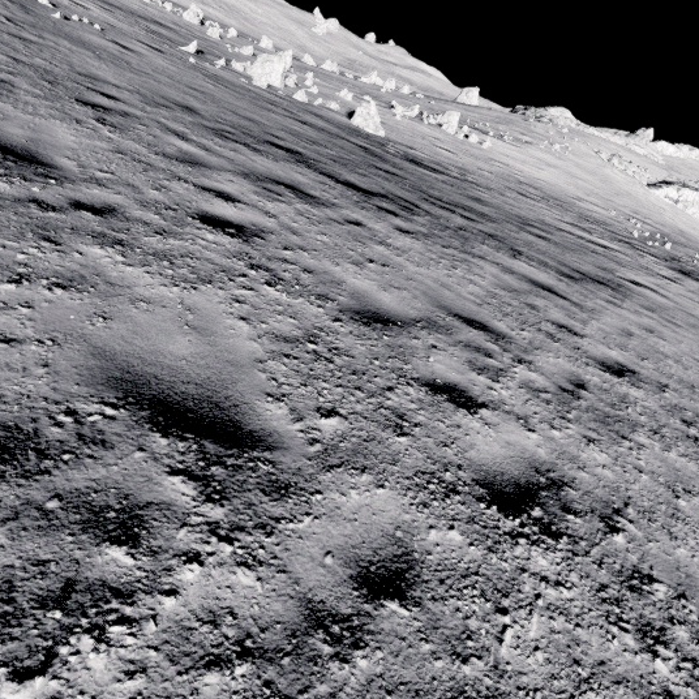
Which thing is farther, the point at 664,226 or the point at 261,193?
the point at 664,226

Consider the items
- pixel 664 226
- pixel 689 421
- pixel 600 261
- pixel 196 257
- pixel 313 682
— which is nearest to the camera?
pixel 313 682

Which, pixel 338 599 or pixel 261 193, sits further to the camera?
pixel 261 193

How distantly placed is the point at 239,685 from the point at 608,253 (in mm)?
19336

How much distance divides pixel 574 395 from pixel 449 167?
17660 mm

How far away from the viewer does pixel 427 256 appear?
283 inches

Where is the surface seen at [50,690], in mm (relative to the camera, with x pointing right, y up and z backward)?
(-1002, -1131, -1397)

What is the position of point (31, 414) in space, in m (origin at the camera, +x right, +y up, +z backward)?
(-1.65, -0.33, -2.08)

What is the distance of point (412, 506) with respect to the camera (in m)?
2.69

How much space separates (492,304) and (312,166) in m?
5.41

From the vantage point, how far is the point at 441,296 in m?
5.88

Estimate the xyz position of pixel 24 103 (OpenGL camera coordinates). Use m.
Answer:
(-4.55, 3.44, -5.37)

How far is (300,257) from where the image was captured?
197 inches

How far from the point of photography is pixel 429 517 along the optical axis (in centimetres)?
268

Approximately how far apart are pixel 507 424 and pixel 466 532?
148 cm

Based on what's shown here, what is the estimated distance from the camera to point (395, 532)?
2484mm

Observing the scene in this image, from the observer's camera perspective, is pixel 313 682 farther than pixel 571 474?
No

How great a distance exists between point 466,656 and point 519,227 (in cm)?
1413

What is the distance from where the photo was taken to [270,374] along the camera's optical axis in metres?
3.09

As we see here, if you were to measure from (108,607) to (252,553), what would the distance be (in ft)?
2.03

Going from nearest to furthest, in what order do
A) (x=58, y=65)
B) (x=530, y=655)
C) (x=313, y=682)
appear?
(x=313, y=682), (x=530, y=655), (x=58, y=65)

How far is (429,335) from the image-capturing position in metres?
4.72

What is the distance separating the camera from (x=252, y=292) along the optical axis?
153 inches
